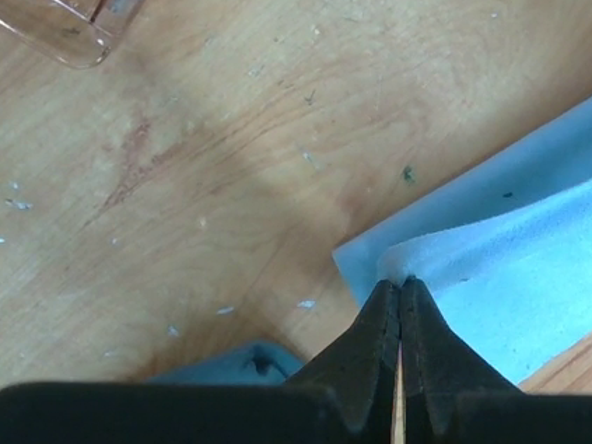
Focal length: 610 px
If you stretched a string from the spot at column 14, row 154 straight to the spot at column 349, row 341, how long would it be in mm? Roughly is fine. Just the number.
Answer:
89
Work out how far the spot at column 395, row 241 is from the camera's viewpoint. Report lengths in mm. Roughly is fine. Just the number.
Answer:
158
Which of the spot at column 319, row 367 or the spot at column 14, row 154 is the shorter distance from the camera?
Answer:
spot at column 319, row 367
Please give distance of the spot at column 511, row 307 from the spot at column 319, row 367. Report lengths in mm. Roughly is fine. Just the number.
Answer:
99
